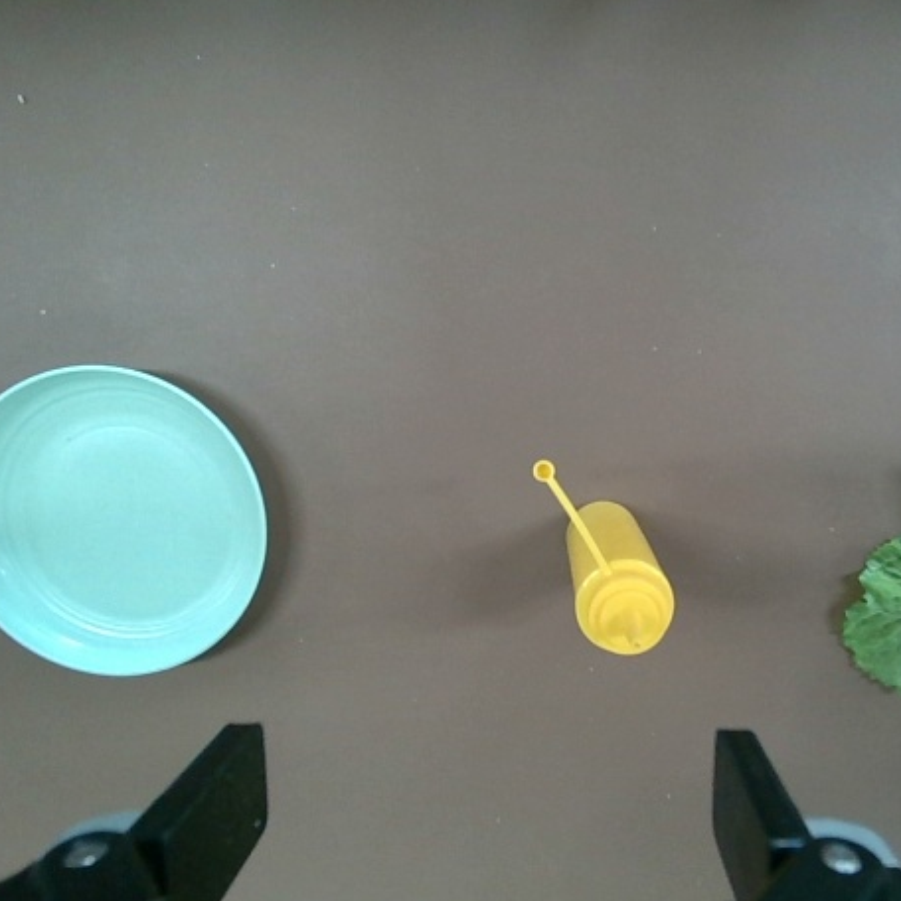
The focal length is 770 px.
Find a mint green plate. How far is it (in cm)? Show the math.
Location: (105, 518)
Opposite edges: (0, 626), (212, 414)
Size in pixels = √((212 - 0)² + (626 - 414)²) = 300 px
Actual size ≈ 19.7 cm
Distance from the camera = focal length × actual size / size in pixels = 770 × 19.7 / 300 = 50.6 cm
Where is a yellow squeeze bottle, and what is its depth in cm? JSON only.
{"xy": [625, 601], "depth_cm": 35.4}
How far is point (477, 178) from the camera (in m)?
0.47
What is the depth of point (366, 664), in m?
0.52
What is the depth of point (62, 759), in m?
0.53
